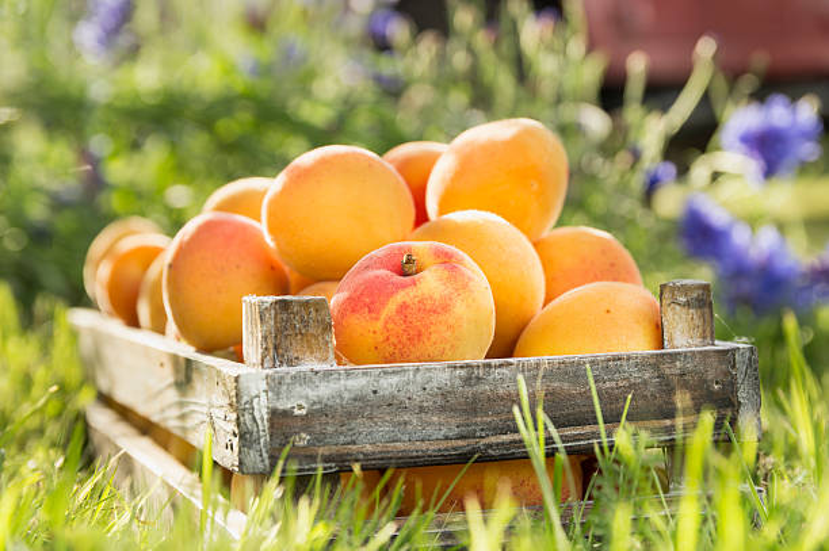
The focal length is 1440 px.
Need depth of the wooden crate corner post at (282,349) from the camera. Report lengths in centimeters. ~46.3 centimeters
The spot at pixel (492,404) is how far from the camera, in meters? ~0.474 meters
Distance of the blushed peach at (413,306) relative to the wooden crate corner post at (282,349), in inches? ~1.9 inches
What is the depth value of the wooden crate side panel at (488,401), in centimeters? ~47.4 centimeters
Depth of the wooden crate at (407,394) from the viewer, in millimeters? ~469 millimeters
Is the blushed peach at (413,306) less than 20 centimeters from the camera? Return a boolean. False
